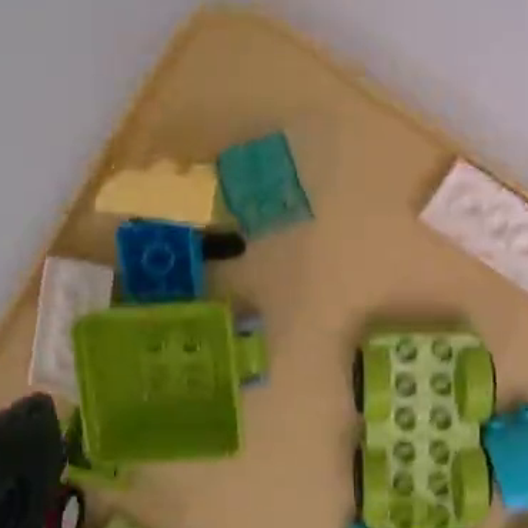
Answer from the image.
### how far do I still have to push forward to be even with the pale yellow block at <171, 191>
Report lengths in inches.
About 5.6 in

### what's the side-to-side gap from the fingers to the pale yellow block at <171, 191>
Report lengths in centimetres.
Left 6.6 cm

